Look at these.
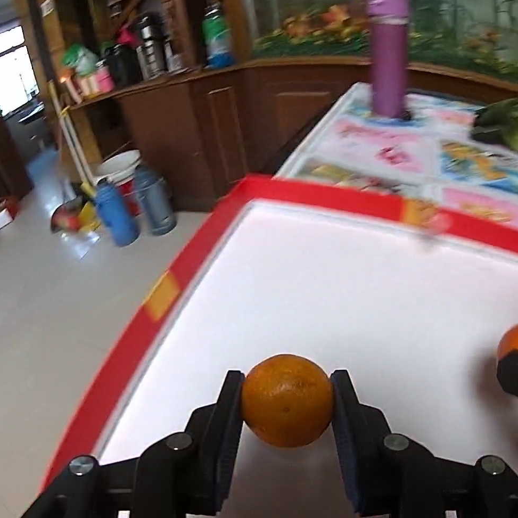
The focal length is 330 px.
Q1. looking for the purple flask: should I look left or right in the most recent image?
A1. right

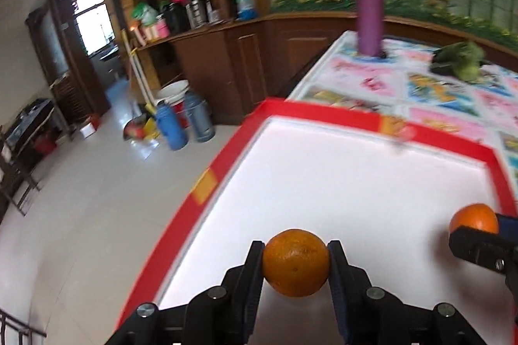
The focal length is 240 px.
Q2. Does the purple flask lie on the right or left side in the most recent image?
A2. right

